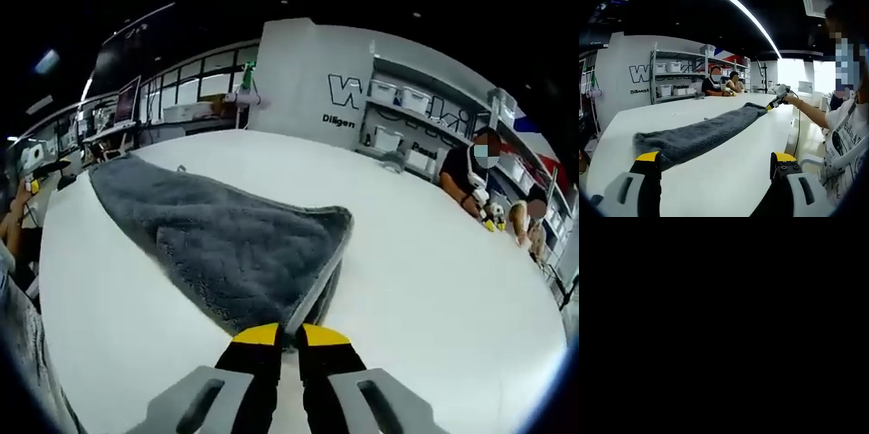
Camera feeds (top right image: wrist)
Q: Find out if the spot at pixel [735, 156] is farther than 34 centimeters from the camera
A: No
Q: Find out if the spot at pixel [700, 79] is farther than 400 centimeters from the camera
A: No
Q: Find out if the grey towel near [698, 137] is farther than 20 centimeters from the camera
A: Yes
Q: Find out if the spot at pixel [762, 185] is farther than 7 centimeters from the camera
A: Yes
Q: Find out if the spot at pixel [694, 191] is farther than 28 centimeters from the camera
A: No
